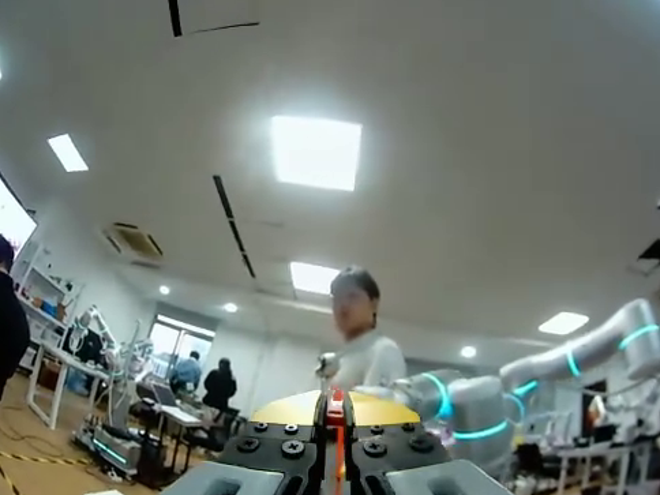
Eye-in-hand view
Q: Pixel column 269, row 152 — depth? A rough figure will do.
A: Around 7 feet.
Q: Pixel column 351, row 68 — depth? A rough figure will do.
A: Around 5 feet.
Q: Pixel column 274, row 377 — depth? A rough figure will do.
A: Around 15 feet.
Q: Pixel column 569, row 250 — depth? A rough figure will do.
A: Around 7 feet.
Q: Pixel column 551, row 236 — depth? A rough figure will do.
A: Around 7 feet.
Q: Pixel column 222, row 307 — depth? A rough figure will do.
A: Around 15 feet.
Q: What's the depth to pixel column 120, row 254? A rough figure will do.
A: Pixel column 120, row 254 sits about 13 feet away.
Q: What distance separates pixel column 120, row 254 from pixel column 569, row 250? A rough figure will do.
A: Estimated: 20 feet.
